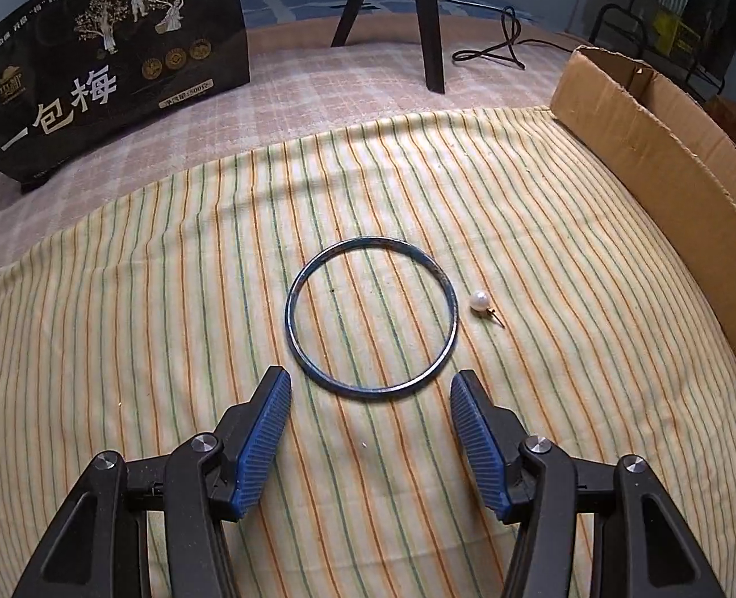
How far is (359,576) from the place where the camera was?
9.1cm

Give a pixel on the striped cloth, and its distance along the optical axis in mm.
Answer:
[139, 324], 129 mm

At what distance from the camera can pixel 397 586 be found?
3.51 inches

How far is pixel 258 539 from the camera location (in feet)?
0.312

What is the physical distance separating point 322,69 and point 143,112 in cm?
15.1

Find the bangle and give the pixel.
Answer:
(371, 317)

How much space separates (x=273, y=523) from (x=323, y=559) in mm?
21

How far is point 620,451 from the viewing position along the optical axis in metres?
0.110

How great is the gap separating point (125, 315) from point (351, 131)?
15.6cm

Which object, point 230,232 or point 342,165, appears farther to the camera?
point 342,165

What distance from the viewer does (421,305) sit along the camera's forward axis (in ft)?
0.462

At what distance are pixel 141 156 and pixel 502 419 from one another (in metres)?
0.249

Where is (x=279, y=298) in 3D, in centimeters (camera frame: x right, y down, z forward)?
(-3.6, 0.0, 14.0)

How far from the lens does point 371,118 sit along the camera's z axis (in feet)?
0.669

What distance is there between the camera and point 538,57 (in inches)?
11.95

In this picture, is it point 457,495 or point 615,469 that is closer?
point 615,469

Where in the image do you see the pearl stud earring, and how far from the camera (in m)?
[481,304], 0.139 m

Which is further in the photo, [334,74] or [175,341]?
[334,74]

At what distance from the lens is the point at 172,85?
19.6cm

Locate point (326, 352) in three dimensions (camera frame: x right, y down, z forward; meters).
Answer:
(-0.016, 0.020, 0.130)
